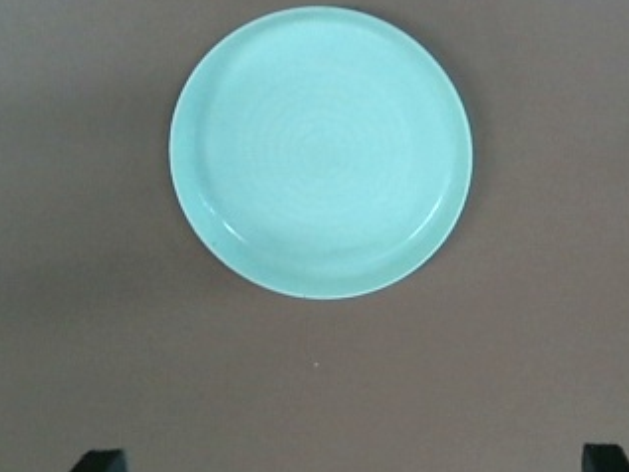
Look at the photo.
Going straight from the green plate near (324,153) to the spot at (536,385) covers 219 mm.
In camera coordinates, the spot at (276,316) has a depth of 529 mm.
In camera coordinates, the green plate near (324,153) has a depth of 484 mm.
